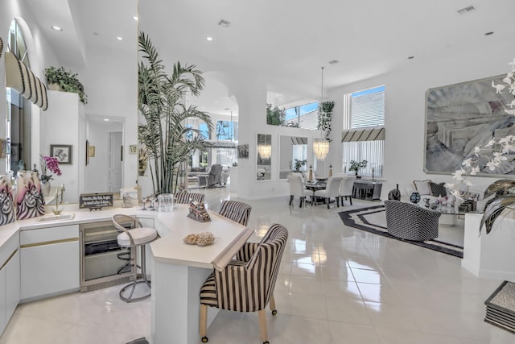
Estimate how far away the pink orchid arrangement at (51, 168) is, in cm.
295.5
